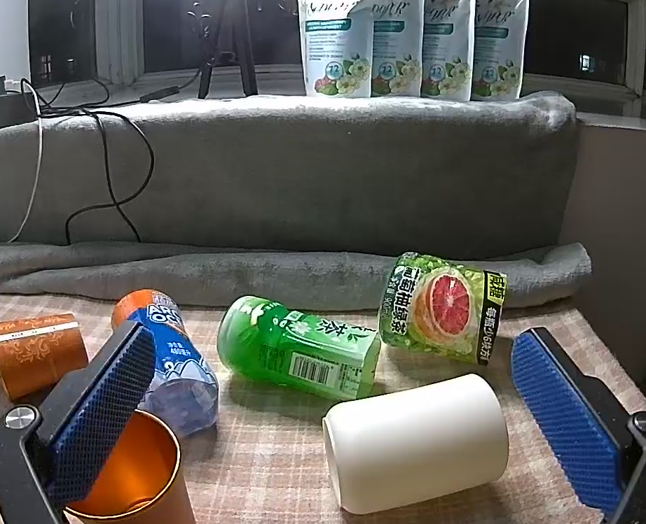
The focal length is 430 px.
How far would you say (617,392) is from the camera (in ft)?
0.948

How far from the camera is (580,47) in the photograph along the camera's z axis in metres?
1.033

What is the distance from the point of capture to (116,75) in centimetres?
104.3

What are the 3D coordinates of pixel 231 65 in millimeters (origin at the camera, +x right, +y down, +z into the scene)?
(-258, -539, 1090)

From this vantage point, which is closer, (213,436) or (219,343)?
(213,436)

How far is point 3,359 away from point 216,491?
194 millimetres

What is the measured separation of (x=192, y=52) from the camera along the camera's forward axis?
43.32 inches

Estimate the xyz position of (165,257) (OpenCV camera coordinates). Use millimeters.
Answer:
(-171, -2, 448)

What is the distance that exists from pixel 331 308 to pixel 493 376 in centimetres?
17.0

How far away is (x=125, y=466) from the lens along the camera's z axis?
0.701ft

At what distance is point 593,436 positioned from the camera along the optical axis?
0.068m

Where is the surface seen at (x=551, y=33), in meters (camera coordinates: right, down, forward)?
(0.685, -0.659, 1.023)

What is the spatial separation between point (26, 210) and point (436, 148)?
0.495 metres

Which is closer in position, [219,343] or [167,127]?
[219,343]

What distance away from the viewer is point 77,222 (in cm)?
45.5

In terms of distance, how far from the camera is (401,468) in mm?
207

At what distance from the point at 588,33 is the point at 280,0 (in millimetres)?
946

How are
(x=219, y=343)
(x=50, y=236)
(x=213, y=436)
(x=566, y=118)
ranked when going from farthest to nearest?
(x=50, y=236), (x=566, y=118), (x=219, y=343), (x=213, y=436)

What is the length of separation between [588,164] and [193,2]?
43.50 inches

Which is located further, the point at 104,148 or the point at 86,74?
the point at 86,74

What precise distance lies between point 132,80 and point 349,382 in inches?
44.98

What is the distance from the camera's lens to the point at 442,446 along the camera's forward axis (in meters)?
0.211

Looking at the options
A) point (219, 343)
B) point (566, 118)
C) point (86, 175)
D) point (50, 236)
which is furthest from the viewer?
point (50, 236)
